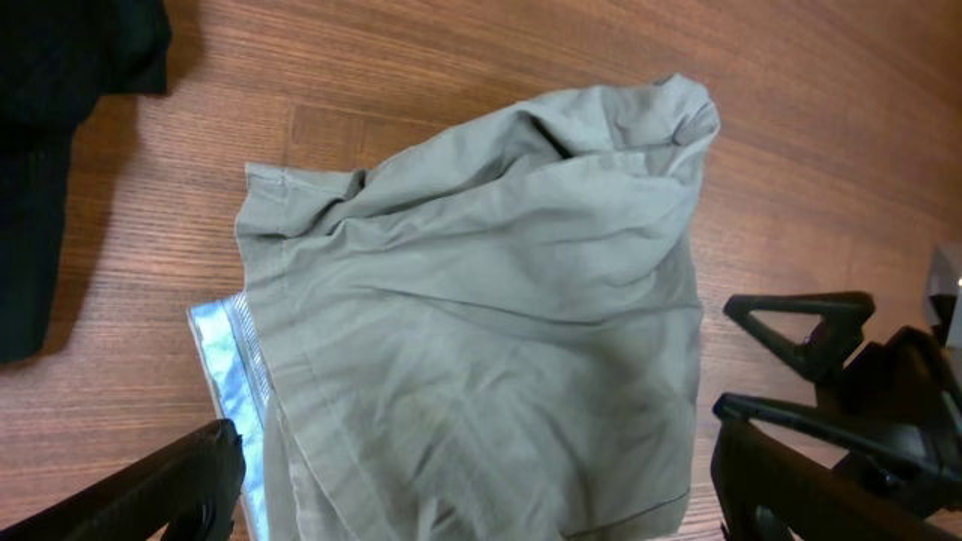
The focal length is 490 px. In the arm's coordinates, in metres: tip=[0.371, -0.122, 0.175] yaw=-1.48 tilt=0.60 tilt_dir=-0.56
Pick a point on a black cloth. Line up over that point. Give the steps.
Black cloth: at (84, 45)
Going straight down, the gripper lands at: (351, 336)
Offset right in the picture: about -0.109 m
Offset up in the picture: about 0.122 m
Picture right, in the arm's axes = (cos(yaw), sin(yaw)) = (cos(-1.48), sin(-1.48)) = (0.091, -0.996)
Picture up, in the arm's axes = (-sin(yaw), cos(yaw)) = (0.996, 0.091)
Move = offset right * picture right + offset up * picture up = -0.109 * (0.091, -0.996) + 0.122 * (0.996, 0.091) = (0.112, 0.120) m
Goal = tip + move = (0.371, -0.122) + (0.112, 0.120) = (0.483, -0.002) m
Distance to move = sqrt(0.112^2 + 0.120^2) = 0.164 m
Lined up to begin with (within 0.02 m)? 0.164 >= 0.02, so no
